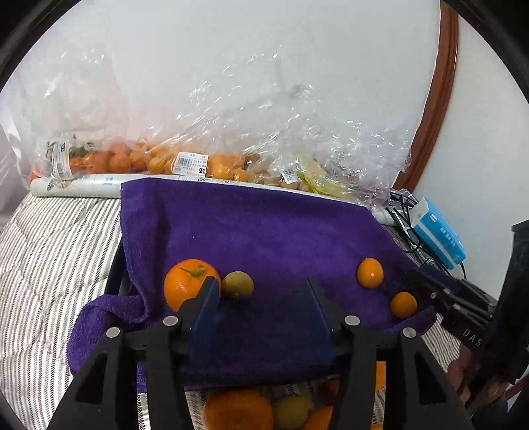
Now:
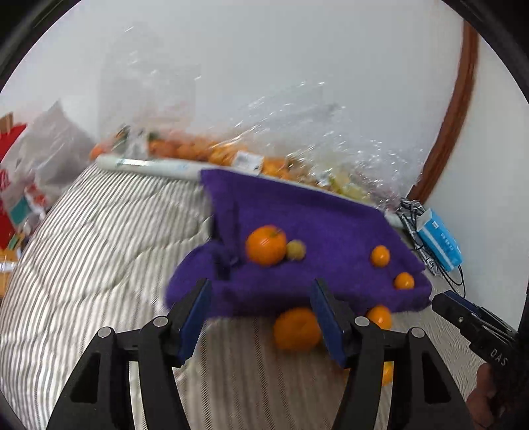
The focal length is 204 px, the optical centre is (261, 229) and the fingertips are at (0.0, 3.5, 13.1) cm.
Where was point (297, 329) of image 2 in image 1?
[233, 423]
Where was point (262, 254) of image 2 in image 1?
[181, 302]
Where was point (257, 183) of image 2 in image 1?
[195, 191]
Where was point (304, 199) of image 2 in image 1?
[262, 205]
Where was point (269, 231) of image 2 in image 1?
[190, 269]
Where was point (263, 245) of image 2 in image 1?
[181, 290]
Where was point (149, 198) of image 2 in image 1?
[74, 227]
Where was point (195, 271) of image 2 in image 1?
[88, 337]
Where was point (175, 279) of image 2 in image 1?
[69, 347]
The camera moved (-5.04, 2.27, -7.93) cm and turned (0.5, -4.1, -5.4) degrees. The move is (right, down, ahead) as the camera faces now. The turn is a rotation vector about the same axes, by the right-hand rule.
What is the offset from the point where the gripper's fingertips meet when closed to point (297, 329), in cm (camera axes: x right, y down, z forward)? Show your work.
In image 1: (233, 423)
Lens distortion: too large to triangulate
Estimated depth ≈ 15.0 cm
Right of the camera ≈ 3.0 cm
Down from the camera ≈ 8.1 cm
From the fingertips = (right, down, depth) − fingertips = (3.0, 8.1, 15.0) − (0.0, 3.5, 13.1) = (3.0, 4.6, 1.9) cm
If I closed now, would that point be between the fingertips? no
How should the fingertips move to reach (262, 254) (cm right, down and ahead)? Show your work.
In image 1: (181, 302)
Lens distortion: too large to triangulate
Estimated depth ≈ 20.7 cm
Right of the camera = (x − centre x) × depth / focal length = (262 − 261) × 20.7 / 204 = 0.1 cm
Down from the camera = (y − centre y) × depth / focal length = (254 − 229) × 20.7 / 204 = 2.5 cm
From the fingertips = (right, down, depth) − fingertips = (0.1, 2.5, 20.7) − (0.0, 3.5, 13.1) = (0.1, -1.0, 7.6) cm
If I closed now, would that point be between the fingertips? no
